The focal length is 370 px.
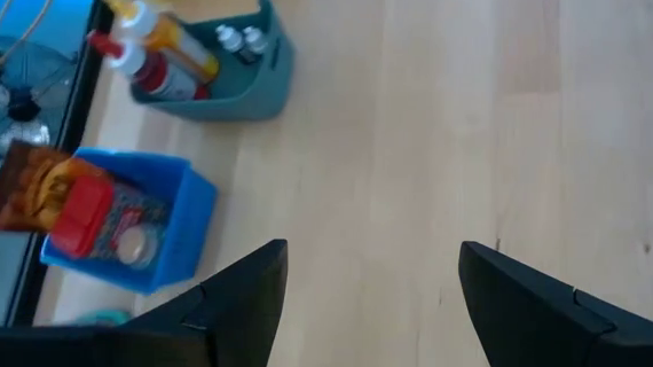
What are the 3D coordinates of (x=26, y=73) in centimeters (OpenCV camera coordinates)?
(-117.6, -42.9, 148.8)

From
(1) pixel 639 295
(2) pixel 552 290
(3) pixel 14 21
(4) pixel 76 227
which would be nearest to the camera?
(2) pixel 552 290

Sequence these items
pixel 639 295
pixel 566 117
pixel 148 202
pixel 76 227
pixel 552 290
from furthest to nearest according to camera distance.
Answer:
1. pixel 148 202
2. pixel 76 227
3. pixel 566 117
4. pixel 639 295
5. pixel 552 290

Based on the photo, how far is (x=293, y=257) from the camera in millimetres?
318

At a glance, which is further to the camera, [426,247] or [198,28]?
[198,28]

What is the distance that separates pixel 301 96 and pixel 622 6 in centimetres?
26.3

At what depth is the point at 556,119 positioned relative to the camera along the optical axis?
10.44 inches

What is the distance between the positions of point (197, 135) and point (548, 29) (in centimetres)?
33.7

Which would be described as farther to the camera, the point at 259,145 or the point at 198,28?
the point at 198,28

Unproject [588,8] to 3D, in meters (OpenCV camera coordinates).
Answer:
(0.200, -0.133, 0.276)

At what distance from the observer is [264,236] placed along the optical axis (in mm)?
335

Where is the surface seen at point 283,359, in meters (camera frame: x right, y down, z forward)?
(-0.035, 0.143, 0.298)

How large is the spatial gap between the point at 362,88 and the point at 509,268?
273 millimetres

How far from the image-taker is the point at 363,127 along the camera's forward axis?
0.32 m

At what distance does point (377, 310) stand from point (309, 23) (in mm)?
282

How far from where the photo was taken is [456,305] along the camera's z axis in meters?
0.26

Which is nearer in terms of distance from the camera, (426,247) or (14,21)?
(426,247)

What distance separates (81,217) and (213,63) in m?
0.20

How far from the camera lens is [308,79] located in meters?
0.36

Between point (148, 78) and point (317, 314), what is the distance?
25.6 centimetres

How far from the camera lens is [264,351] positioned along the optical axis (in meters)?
0.09

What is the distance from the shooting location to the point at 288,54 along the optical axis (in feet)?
1.16

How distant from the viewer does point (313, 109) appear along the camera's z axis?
0.35 metres
